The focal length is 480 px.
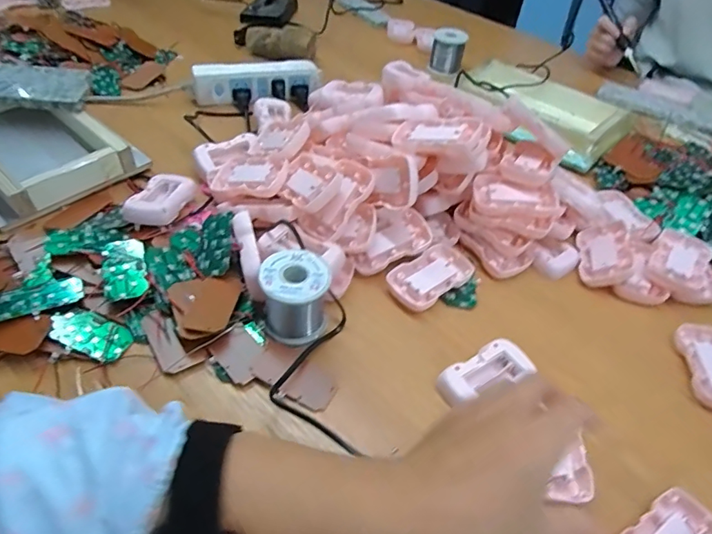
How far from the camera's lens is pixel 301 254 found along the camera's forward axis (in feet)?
1.420

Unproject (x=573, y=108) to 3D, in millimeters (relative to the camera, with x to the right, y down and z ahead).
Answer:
(358, -263, 788)

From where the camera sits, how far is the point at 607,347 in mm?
481

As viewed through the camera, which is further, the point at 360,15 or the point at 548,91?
the point at 360,15

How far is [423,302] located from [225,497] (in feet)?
1.023

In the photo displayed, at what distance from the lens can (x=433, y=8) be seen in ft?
3.680

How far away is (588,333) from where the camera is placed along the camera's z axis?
49.1cm

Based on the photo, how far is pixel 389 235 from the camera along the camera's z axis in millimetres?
520

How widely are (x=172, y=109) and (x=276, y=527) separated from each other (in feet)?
2.186

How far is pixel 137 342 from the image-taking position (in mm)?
426

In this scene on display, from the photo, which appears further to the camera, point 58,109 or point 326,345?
point 58,109

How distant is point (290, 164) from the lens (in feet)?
1.769

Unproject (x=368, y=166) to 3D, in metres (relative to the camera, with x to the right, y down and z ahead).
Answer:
(0.013, -0.108, 0.510)

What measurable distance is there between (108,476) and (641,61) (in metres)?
1.230

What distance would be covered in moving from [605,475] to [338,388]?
22.0cm

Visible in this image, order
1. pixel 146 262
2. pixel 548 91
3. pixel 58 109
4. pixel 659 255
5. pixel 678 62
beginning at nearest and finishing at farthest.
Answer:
pixel 146 262, pixel 659 255, pixel 58 109, pixel 548 91, pixel 678 62

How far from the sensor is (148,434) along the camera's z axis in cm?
19.9

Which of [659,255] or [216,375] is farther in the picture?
[659,255]

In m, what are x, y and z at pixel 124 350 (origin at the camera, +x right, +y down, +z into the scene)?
(-0.202, 0.073, 0.416)

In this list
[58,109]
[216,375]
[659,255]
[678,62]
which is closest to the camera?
[216,375]

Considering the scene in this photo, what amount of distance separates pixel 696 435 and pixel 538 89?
1.876ft

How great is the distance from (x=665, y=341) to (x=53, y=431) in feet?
1.696

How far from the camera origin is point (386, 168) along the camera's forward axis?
0.497 meters
